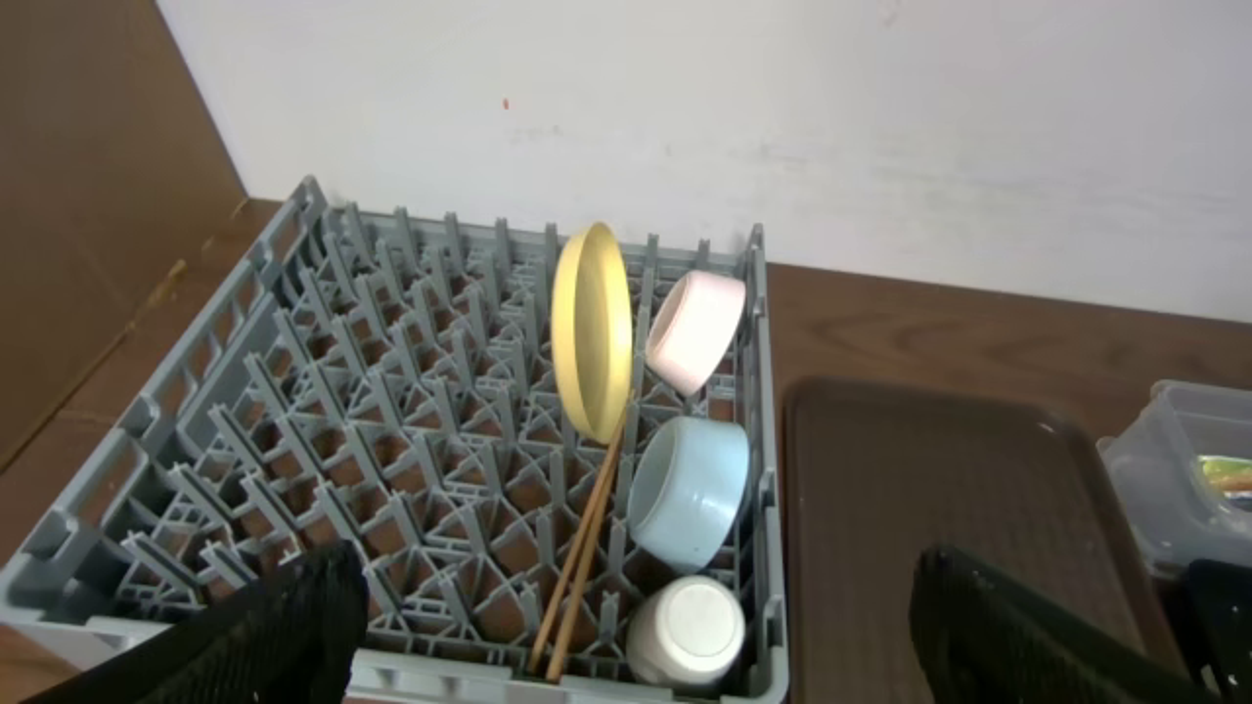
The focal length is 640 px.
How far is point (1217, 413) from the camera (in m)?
0.560
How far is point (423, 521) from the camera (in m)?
0.516
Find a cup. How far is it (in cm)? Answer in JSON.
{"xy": [685, 499], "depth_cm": 42.4}
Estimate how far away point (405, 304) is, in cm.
67.4
